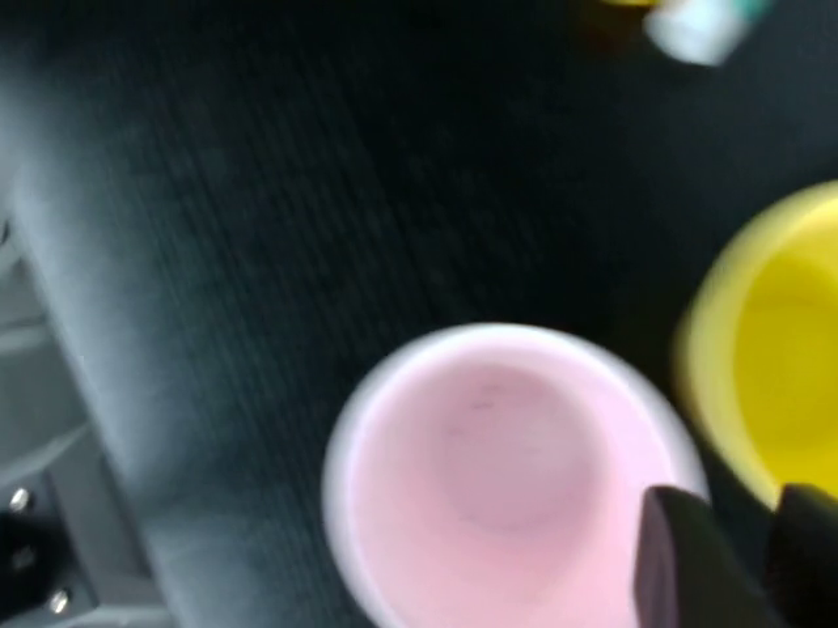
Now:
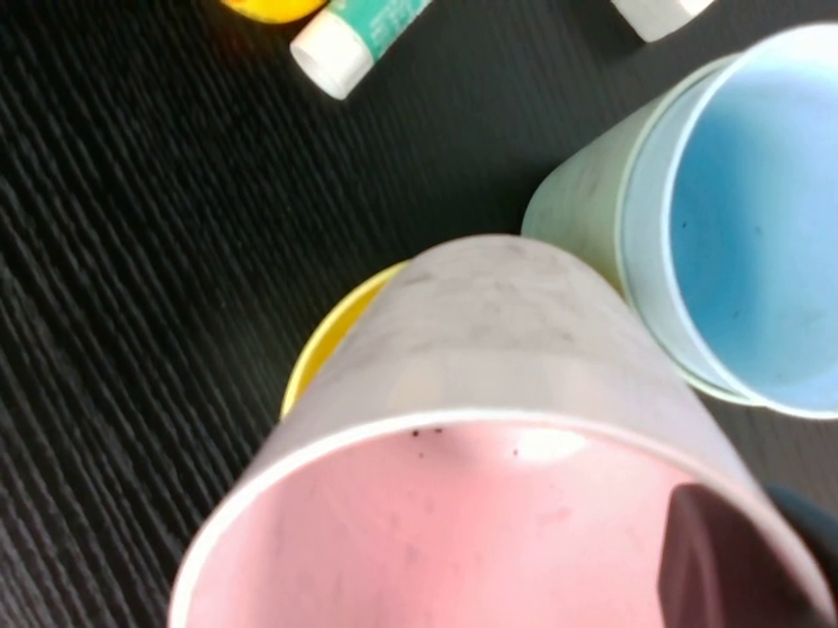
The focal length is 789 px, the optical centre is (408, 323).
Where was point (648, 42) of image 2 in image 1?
out of view
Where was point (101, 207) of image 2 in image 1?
[500, 171]
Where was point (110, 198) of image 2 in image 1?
[508, 164]
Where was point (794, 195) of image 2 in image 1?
out of view
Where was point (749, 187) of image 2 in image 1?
out of view
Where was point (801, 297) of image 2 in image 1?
out of view
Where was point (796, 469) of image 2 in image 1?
out of view
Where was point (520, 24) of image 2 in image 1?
out of view
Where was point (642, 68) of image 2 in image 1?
out of view
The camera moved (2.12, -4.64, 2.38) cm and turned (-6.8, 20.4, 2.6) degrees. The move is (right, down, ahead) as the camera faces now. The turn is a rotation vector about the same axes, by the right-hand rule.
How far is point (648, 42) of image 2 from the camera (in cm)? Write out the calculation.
Same point in image 1: out of view, so can't triangulate
Estimated depth: about 25.3 cm
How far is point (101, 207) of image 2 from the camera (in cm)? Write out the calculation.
Same point in image 1: (500, 171)
Lens distortion: small
Without the rotation = (500, 171) rotated by (6.8, -20.4, -2.6) degrees = (203, 67)
Parallax in y = 67 - 207 = -140 px
Pixels from centre = 67 - 323 = -256 px
Depth = (focal length * move down - pixels from centre * move ahead) / parallax = (789 * (-4.64) - (-256) * 2.38) / (-140) = (-3660.96 - (-609.28)) / (-140) = -3051.68 / (-140) = 21.8 cm
